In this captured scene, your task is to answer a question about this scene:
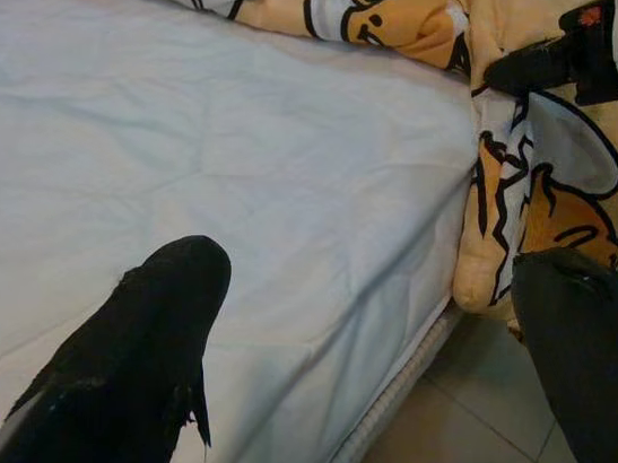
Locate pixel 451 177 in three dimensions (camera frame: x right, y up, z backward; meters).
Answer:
(0.098, 0.037, -0.311)

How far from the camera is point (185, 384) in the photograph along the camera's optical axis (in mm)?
79

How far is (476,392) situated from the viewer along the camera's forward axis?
2.698ft

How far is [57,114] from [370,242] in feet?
0.713

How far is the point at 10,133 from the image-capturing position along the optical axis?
0.289m

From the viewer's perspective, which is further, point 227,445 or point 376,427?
point 376,427

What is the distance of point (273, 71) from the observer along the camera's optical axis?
0.350 meters

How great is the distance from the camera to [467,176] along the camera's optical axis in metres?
0.317

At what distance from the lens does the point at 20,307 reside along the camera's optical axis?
0.750ft

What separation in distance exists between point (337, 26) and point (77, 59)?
0.194m

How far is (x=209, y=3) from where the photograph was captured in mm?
367

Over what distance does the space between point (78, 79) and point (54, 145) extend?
0.063 m

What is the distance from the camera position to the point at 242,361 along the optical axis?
0.736ft

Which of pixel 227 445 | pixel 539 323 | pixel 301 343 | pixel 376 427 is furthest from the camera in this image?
pixel 376 427

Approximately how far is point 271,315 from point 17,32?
0.960 ft

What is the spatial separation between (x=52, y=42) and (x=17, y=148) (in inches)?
4.24

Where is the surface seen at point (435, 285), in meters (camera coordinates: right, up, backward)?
(0.086, -0.037, -0.309)

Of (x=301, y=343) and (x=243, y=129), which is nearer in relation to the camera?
(x=301, y=343)

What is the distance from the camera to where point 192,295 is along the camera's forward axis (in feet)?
0.274

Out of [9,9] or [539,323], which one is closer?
[539,323]

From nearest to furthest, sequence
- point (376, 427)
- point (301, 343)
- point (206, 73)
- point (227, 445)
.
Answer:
point (227, 445) < point (301, 343) < point (376, 427) < point (206, 73)

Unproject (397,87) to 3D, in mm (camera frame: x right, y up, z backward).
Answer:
(69, 113, -355)

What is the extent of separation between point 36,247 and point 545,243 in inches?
15.20
